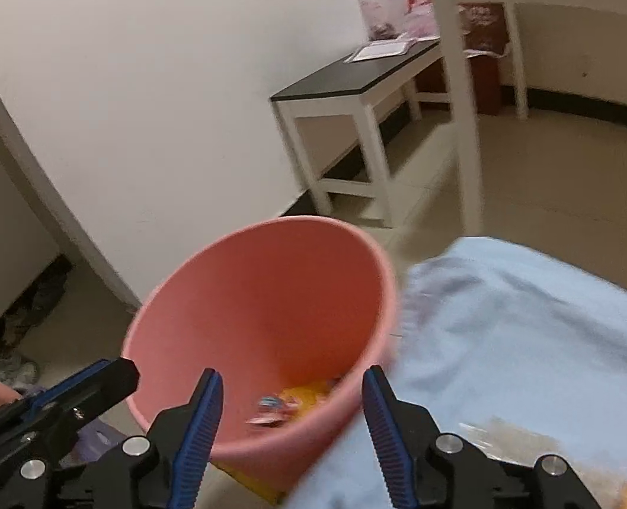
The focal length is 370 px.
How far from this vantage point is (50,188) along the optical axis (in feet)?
2.07

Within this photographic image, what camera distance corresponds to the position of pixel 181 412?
8.9 cm

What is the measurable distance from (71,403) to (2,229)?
1.91 metres

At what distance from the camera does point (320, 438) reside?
0.19m

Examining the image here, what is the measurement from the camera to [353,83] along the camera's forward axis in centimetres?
88.9

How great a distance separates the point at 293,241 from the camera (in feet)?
1.10

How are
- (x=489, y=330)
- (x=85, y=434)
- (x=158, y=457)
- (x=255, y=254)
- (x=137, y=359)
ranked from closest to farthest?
(x=158, y=457)
(x=489, y=330)
(x=137, y=359)
(x=255, y=254)
(x=85, y=434)

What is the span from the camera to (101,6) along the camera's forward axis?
0.56 m

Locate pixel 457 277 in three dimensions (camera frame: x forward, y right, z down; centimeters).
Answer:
(25.0, 10.5, 1.5)

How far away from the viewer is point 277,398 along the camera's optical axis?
16.52 inches

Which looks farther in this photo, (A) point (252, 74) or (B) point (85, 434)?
(A) point (252, 74)

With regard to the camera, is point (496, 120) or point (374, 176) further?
point (496, 120)

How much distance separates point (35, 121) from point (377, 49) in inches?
44.40

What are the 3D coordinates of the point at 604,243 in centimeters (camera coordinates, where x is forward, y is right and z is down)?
(81.9, 85.5, -5.4)

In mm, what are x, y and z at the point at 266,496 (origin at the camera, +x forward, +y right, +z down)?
(366, -53, 289)

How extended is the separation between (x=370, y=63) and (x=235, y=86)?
431 mm

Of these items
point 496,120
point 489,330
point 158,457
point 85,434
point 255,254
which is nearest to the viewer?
point 158,457

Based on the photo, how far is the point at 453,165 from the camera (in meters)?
1.29

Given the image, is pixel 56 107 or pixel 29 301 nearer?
pixel 56 107

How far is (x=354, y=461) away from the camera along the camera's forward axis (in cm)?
18.2

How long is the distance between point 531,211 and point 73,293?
1.92 meters

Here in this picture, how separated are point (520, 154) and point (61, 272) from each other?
226.4 cm

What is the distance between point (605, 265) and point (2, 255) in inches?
96.86
